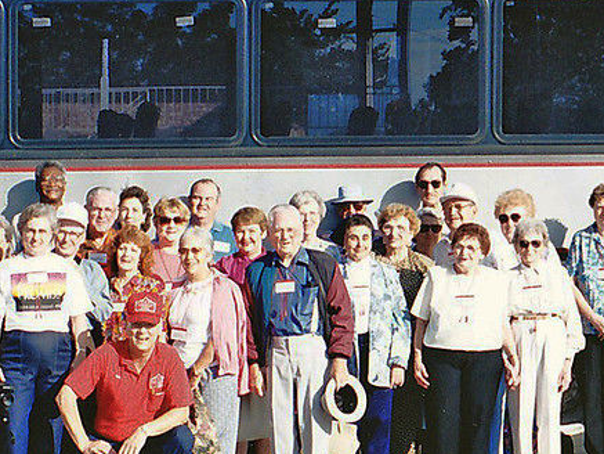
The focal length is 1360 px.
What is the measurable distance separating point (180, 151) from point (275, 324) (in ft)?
6.77

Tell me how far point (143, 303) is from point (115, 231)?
0.97m

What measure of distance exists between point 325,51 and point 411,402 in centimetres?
252

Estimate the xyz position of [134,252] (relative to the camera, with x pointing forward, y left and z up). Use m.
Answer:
(7.38, 0.92, -0.14)

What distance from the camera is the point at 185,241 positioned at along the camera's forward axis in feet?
24.0

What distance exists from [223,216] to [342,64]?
129 cm

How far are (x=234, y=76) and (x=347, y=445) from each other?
9.17 ft

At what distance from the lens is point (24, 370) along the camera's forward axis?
7110 mm

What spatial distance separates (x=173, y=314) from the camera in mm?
7346

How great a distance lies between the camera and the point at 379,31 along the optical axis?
9.16 metres

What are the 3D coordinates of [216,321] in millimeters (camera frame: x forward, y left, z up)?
(7273, 461, -508)

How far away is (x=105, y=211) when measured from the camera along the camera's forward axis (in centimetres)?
794

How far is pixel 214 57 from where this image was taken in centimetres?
916

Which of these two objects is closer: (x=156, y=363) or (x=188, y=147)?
(x=156, y=363)

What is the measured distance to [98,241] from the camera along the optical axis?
798cm

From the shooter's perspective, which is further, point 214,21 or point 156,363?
point 214,21

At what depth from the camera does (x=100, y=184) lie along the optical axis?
907 cm

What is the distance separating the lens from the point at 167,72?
29.9 feet

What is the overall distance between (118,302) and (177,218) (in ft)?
2.07

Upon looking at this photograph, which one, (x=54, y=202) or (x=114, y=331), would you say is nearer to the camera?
(x=114, y=331)

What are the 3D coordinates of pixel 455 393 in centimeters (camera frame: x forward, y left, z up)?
(777, -86, -94)
